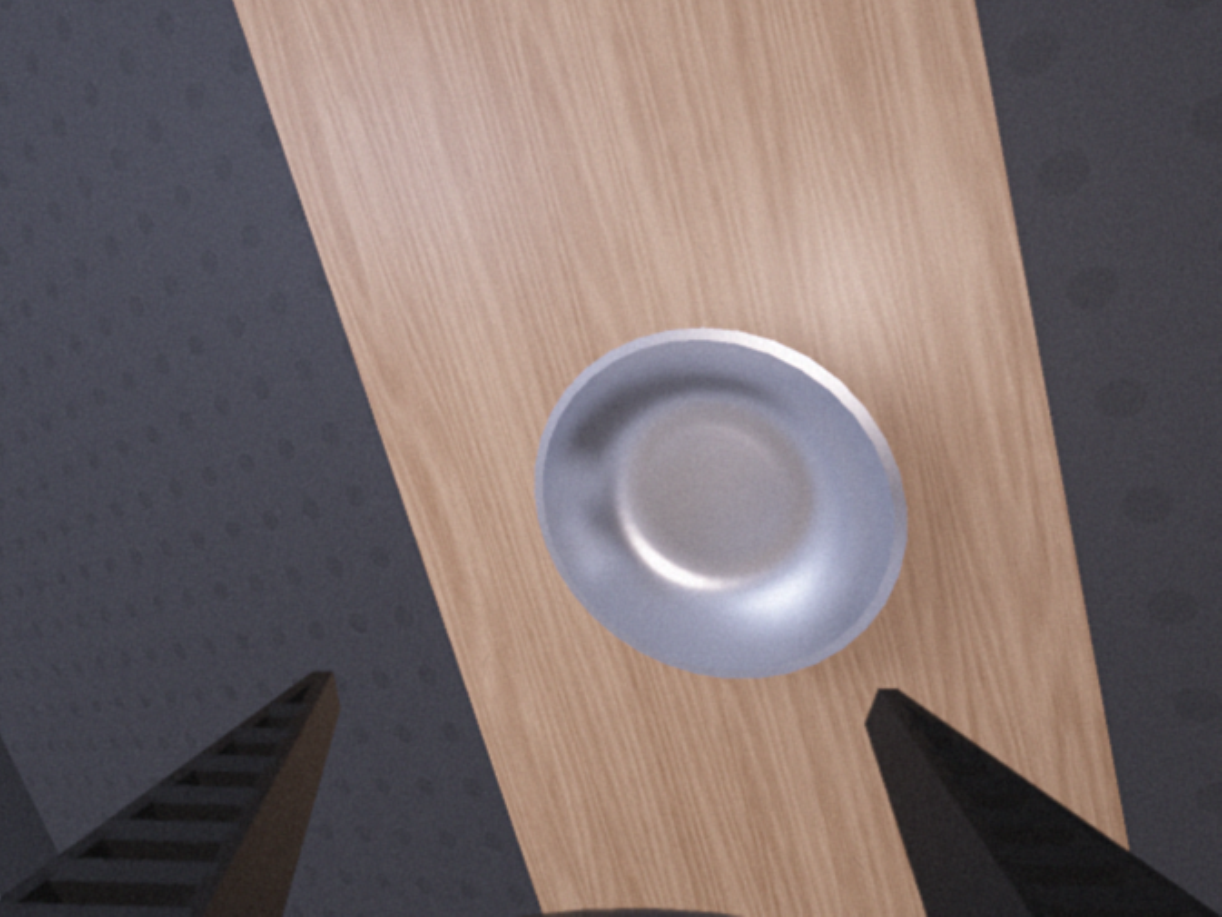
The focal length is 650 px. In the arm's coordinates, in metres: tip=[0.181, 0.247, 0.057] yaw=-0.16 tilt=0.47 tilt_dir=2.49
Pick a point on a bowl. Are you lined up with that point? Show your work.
Bowl: pixel (719, 503)
Where the gripper would land: (713, 510)
Error right in the image ≈ 0.002 m
Error up in the image ≈ 0.002 m
Image right, in the arm's axes = (cos(yaw), sin(yaw)) = (cos(-0.16), sin(-0.16)) = (0.987, -0.159)
Image up, in the arm's axes = (-sin(yaw), cos(yaw)) = (0.159, 0.987)
Move = error right * image right + error up * image up = 0.002 * (0.987, -0.159) + 0.002 * (0.159, 0.987) = (0.002, 0.002) m
New position = tip + move = (0.181, 0.247) + (0.002, 0.002) = (0.183, 0.249) m
Distance to move = sqrt(0.002^2 + 0.002^2) = 0.003 m
Lined up (within 0.02 m)? 0.003 < 0.02, so yes
